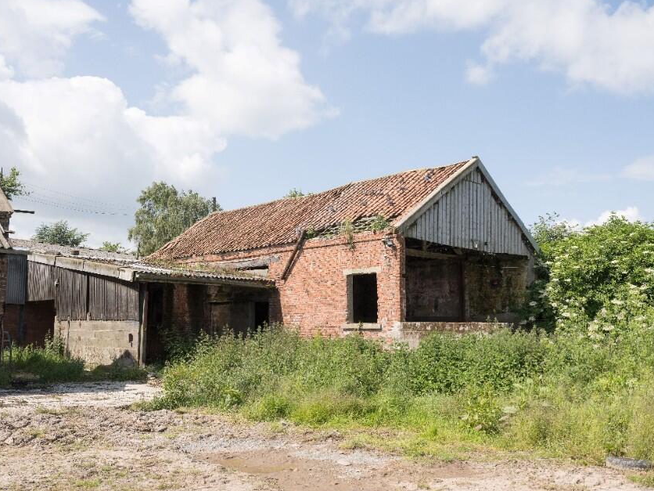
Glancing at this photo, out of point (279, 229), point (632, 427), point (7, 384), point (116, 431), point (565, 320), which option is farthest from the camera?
point (279, 229)

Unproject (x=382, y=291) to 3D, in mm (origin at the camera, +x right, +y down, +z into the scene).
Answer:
(1313, 1098, 14715)

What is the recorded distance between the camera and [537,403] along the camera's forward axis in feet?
27.7

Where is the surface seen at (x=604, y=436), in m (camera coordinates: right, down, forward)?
(3.39, 2.33, 7.48)

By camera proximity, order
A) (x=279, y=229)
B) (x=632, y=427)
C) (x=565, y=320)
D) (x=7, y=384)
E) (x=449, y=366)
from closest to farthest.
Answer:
(x=632, y=427) < (x=449, y=366) < (x=7, y=384) < (x=565, y=320) < (x=279, y=229)

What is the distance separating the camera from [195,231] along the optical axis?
24155mm

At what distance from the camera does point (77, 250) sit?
23307mm

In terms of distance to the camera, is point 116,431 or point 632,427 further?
point 116,431

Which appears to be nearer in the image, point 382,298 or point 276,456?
point 276,456

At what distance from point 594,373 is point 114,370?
11313 millimetres

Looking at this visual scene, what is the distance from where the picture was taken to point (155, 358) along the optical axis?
57.3 ft

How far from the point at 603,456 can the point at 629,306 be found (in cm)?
815

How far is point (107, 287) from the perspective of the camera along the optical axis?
1694cm

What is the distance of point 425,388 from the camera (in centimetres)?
1090

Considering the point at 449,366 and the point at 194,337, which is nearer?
the point at 449,366

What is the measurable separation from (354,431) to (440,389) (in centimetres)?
237

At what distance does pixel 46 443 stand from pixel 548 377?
7340 mm

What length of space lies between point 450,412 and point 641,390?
264 centimetres

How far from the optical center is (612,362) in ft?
32.1

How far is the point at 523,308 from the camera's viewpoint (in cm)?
1731

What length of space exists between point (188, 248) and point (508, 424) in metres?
15.8

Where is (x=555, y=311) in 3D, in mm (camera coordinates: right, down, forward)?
(6170, 1772, 16555)

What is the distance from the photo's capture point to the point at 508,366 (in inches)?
410
